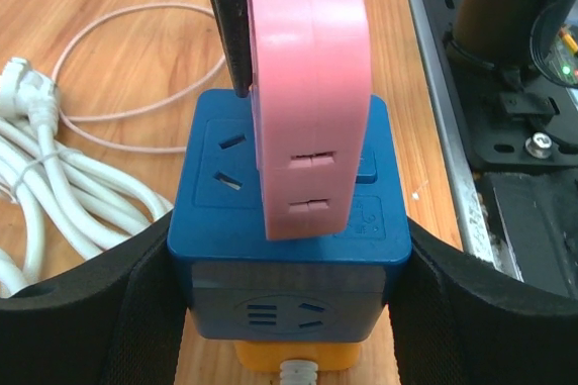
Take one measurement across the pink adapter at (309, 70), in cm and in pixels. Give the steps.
Real size ≈ 1.6 cm
Opposite edges: (254, 73), (370, 68)
Size in pixels = √((370 − 254)² + (73 − 68)²) = 116 px
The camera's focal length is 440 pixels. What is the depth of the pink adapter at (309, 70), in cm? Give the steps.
Depth = focal length × real size ÷ size in pixels = 440 × 1.6 ÷ 116 = 6.1 cm
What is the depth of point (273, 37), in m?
0.061
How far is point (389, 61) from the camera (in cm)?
29.9
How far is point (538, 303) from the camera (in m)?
0.065
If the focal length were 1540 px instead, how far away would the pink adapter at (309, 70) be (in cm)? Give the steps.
Depth = focal length × real size ÷ size in pixels = 1540 × 1.6 ÷ 116 = 21.2 cm
